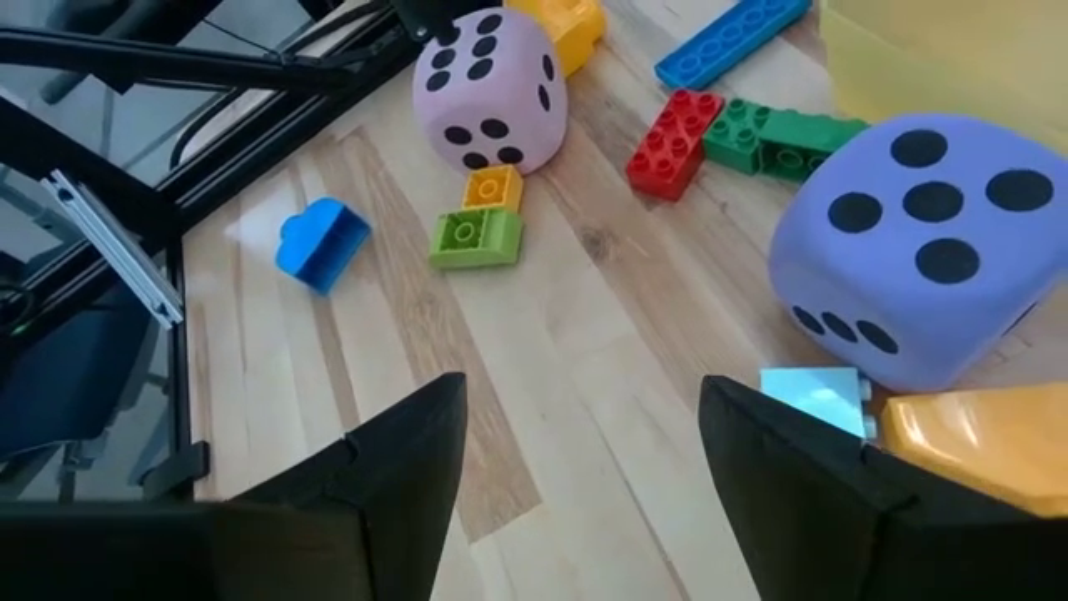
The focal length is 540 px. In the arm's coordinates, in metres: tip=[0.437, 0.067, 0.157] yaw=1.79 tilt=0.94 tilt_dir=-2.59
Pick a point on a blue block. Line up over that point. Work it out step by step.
Blue block: at (324, 232)
Where the gripper would land: (712, 510)
Offset right in the picture ≈ -0.235 m
Offset up in the picture ≈ 0.197 m
Picture right, in the arm's axes = (cos(yaw), sin(yaw)) = (cos(1.79), sin(1.79)) = (-0.217, 0.976)
Picture up, in the arm's axes = (-sin(yaw), cos(yaw)) = (-0.976, -0.217)
Move = offset right · picture right + offset up · picture up = -0.235 · (-0.217, 0.976) + 0.197 · (-0.976, -0.217) = (-0.141, -0.272) m
New position = tip + move = (0.437, 0.067) + (-0.141, -0.272) = (0.296, -0.205) m
Length of the move = √((-0.141)² + (-0.272)²) = 0.306 m
Already lined up (within 0.02 m)? 0.306 ≥ 0.02, so no
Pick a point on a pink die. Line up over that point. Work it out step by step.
Pink die: at (491, 92)
Where the gripper would land: (712, 510)
Offset right in the picture ≈ -0.077 m
Offset up in the picture ≈ 0.219 m
Picture right, in the arm's axes = (cos(yaw), sin(yaw)) = (cos(1.79), sin(1.79)) = (-0.217, 0.976)
Picture up, in the arm's axes = (-sin(yaw), cos(yaw)) = (-0.976, -0.217)
Move = offset right · picture right + offset up · picture up = -0.077 · (-0.217, 0.976) + 0.219 · (-0.976, -0.217) = (-0.197, -0.123) m
New position = tip + move = (0.437, 0.067) + (-0.197, -0.123) = (0.240, -0.056) m
Length of the move = √((-0.197)² + (-0.123)²) = 0.232 m
Already lined up (within 0.02 m)? 0.232 ≥ 0.02, so no
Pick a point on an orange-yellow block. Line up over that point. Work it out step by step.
Orange-yellow block: at (985, 436)
Where the gripper would land: (712, 510)
Offset right in the picture ≈ 0.101 m
Offset up in the picture ≈ 0.014 m
Picture right, in the arm's axes = (cos(yaw), sin(yaw)) = (cos(1.79), sin(1.79)) = (-0.217, 0.976)
Picture up, in the arm's axes = (-sin(yaw), cos(yaw)) = (-0.976, -0.217)
Move = offset right · picture right + offset up · picture up = 0.101 · (-0.217, 0.976) + 0.014 · (-0.976, -0.217) = (-0.036, 0.096) m
New position = tip + move = (0.437, 0.067) + (-0.036, 0.096) = (0.401, 0.163) m
Length of the move = √((-0.036)² + 0.096²) = 0.103 m
Already lined up (within 0.02 m)? 0.103 ≥ 0.02, so no
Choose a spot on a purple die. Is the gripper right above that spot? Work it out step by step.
Purple die: at (921, 249)
Where the gripper would land: (712, 510)
Offset right in the picture ≈ 0.090 m
Offset up in the picture ≈ 0.066 m
Picture right, in the arm's axes = (cos(yaw), sin(yaw)) = (cos(1.79), sin(1.79)) = (-0.217, 0.976)
Picture up, in the arm's axes = (-sin(yaw), cos(yaw)) = (-0.976, -0.217)
Move = offset right · picture right + offset up · picture up = 0.090 · (-0.217, 0.976) + 0.066 · (-0.976, -0.217) = (-0.084, 0.074) m
New position = tip + move = (0.437, 0.067) + (-0.084, 0.074) = (0.353, 0.141) m
Length of the move = √((-0.084)² + 0.074²) = 0.112 m
Lined up (within 0.02 m)? 0.112 ≥ 0.02, so no
